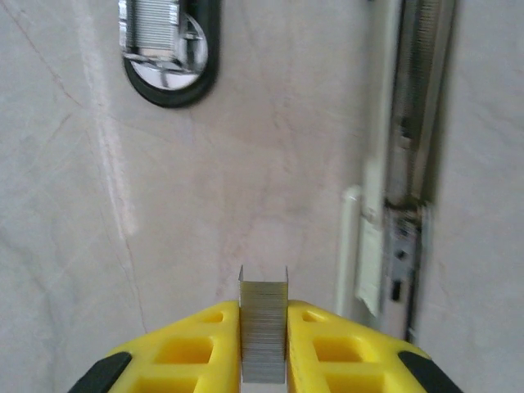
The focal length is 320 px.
What left-right shift would put the TCP in line with the magazine channel at [409, 164]? Answer: right by 0.05 m
how far in front of the tool tip is the magazine channel at [409, 164], along the approach Answer: about 0.04 m
wrist cam says up or down from the gripper's centerline for the magazine channel at [409, 164]? Answer: up
